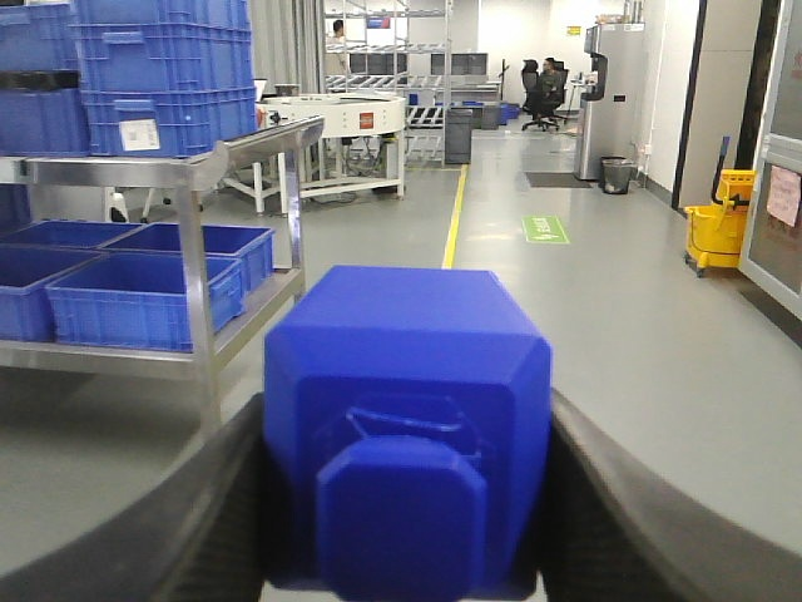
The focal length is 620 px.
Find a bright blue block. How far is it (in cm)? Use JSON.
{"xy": [409, 359], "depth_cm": 9.3}
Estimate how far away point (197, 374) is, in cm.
155.6
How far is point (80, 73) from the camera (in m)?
1.577
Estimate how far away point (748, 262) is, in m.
3.027
